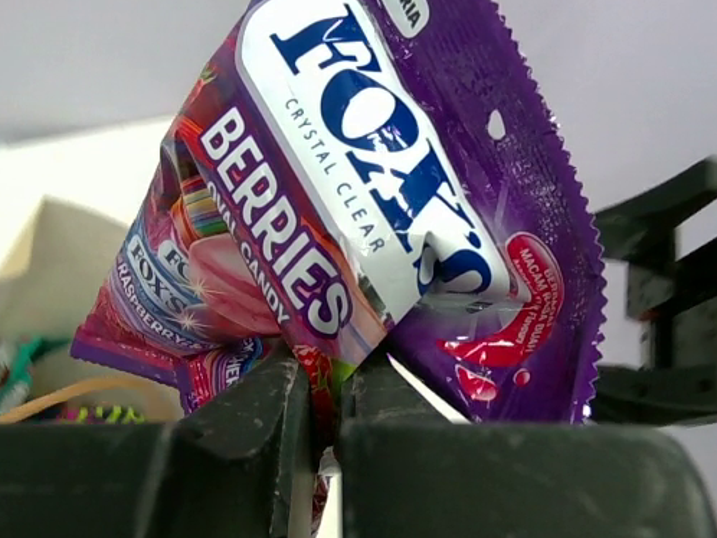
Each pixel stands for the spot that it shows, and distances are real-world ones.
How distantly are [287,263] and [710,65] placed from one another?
2.018ft

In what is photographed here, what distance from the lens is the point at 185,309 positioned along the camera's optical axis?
138mm

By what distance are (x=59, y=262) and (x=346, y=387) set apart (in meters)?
0.270

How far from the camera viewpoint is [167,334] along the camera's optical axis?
0.490ft

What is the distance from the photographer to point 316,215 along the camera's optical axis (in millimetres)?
107

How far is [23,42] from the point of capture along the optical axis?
19.86 inches

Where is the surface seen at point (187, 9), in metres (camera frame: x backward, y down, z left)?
(-0.604, -0.280, 0.184)

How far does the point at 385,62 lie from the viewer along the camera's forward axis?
4.62 inches

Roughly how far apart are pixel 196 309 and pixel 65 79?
54.7cm

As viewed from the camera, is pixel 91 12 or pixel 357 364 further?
pixel 91 12

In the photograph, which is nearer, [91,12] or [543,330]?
[543,330]

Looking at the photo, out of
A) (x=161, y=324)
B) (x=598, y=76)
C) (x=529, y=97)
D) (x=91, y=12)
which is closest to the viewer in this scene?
(x=529, y=97)

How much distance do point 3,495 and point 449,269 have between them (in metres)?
0.086

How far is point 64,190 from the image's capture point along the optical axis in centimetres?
59.2

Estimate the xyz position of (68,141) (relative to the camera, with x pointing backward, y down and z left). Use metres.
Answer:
(-0.628, -0.143, 0.325)

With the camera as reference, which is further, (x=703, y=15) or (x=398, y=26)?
(x=703, y=15)

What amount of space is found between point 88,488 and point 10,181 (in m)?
0.633

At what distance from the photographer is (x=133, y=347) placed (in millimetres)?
164

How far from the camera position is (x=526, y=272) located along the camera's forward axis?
110 mm

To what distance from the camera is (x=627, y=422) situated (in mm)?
304

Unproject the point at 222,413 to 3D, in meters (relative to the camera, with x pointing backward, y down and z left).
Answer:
(-0.083, 0.021, 0.020)

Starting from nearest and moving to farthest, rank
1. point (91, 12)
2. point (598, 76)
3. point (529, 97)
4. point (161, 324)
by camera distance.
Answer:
point (529, 97) → point (161, 324) → point (91, 12) → point (598, 76)

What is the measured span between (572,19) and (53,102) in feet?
1.851
